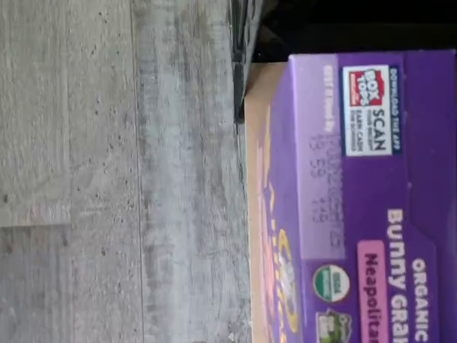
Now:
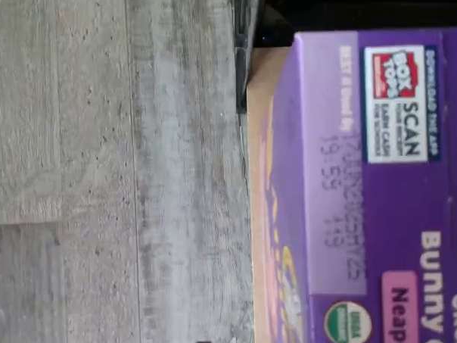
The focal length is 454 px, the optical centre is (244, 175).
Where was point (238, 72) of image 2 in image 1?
[236, 85]
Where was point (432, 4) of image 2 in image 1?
[410, 25]
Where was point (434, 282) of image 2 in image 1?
[398, 249]
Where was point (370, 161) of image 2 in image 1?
[347, 155]
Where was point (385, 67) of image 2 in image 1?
[358, 82]
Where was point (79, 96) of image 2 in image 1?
[88, 106]
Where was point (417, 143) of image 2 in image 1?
[383, 140]
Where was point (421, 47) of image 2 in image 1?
[387, 66]
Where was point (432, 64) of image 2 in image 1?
[395, 80]
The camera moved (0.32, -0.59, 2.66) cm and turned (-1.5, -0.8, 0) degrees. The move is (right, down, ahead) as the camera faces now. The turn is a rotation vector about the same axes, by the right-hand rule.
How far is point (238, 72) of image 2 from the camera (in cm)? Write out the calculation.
In image 1: (236, 85)
Lens distortion: small
Corrected for the turn = (236, 85) rotated by (1.5, 0.8, 0) degrees = (242, 73)
Parallax in x = 242 - 238 = 4 px, too small to triangulate
Depth by eye: about 36.4 cm
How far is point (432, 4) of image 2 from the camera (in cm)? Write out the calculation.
In image 1: (410, 25)
Lens distortion: small
Corrected for the turn = (410, 25) rotated by (1.5, 0.8, 0) degrees = (419, 11)
Parallax in x = 419 - 432 = -13 px
Pixels from centre = 419 - 244 = 175 px
Depth = (focal length * move right - pixels from centre * move ahead) / parallax = (454 * 0.32 - 175 * 2.66) / (-13) = (145.28 - 465.5) / (-13) = -320.22 / (-13) = 24.6 cm
